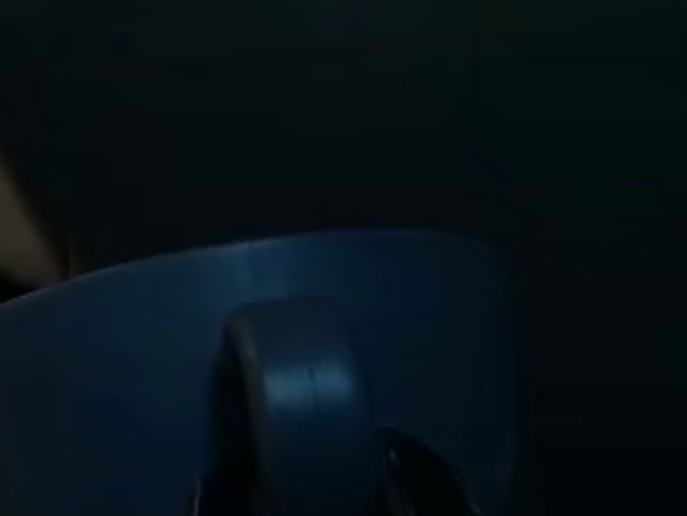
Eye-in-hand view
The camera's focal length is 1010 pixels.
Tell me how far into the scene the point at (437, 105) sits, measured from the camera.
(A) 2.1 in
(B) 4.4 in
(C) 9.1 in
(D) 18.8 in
D
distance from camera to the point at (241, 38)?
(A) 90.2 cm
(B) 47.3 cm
B
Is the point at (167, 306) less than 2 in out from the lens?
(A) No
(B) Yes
A
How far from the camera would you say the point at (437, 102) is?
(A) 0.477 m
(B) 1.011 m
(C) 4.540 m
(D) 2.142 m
A
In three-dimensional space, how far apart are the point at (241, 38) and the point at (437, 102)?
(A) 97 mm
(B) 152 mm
A
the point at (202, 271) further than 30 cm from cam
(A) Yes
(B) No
B
